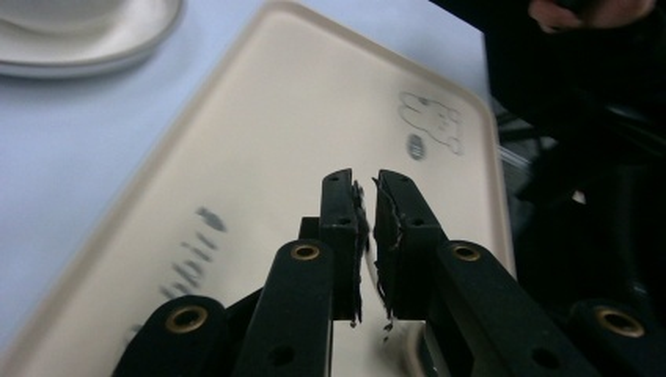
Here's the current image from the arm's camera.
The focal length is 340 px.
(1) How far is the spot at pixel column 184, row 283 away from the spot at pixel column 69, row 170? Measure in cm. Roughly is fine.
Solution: Approximately 9 cm.
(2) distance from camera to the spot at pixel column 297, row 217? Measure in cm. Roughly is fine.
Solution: Approximately 23 cm.
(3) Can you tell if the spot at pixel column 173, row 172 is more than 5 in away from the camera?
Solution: Yes.
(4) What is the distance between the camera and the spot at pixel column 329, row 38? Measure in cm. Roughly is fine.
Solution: Approximately 35 cm.
